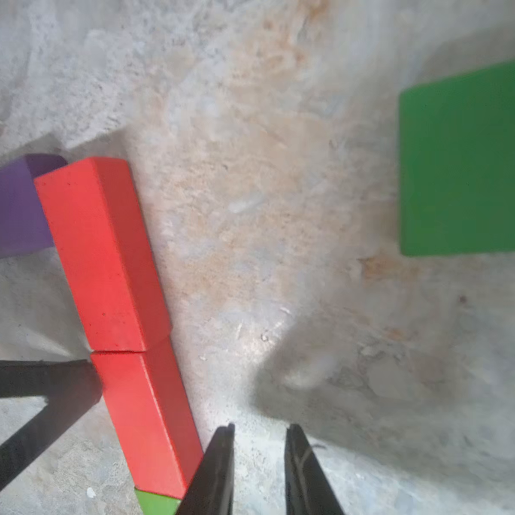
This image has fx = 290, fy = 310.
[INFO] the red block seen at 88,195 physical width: 0.031 m
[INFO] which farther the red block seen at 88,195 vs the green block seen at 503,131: the red block
